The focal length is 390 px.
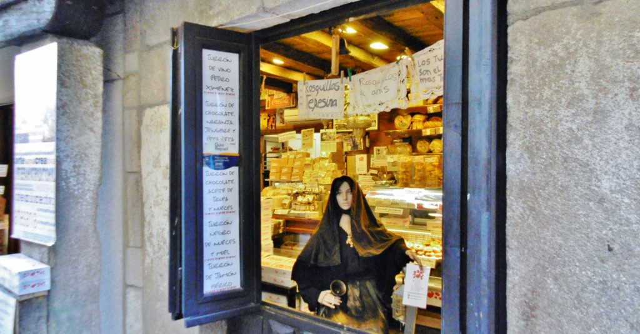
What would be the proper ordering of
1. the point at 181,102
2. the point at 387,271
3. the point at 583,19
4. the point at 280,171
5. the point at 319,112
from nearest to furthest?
the point at 583,19 → the point at 181,102 → the point at 387,271 → the point at 319,112 → the point at 280,171

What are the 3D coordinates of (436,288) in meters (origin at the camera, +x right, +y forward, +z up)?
(0.84, 2.79, -0.87)

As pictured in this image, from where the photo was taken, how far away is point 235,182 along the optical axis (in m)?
2.60

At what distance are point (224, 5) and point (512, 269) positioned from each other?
7.77 feet

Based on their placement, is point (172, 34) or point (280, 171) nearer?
point (172, 34)

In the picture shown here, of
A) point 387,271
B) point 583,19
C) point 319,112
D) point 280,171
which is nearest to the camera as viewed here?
point 583,19

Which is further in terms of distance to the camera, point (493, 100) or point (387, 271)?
point (387, 271)

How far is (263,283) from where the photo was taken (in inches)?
124

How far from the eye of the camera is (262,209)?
3426 mm

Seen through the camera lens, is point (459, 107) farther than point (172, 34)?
No

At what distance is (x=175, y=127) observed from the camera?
246 cm

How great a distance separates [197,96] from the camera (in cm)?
240

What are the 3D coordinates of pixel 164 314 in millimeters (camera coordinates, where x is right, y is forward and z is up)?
(-1200, 3002, -1138)

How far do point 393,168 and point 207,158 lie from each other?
356 cm

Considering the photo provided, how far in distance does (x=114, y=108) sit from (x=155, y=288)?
154 centimetres

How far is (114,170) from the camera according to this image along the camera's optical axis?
3.25m

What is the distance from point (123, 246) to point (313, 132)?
2.89m

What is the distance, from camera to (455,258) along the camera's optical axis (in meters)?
1.74

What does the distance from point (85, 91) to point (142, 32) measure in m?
0.65

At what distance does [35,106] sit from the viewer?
3.02m

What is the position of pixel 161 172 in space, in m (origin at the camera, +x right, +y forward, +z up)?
(-1.22, 2.99, -0.05)

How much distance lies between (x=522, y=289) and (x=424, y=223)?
2.30 meters

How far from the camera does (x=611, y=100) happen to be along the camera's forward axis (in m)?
1.42
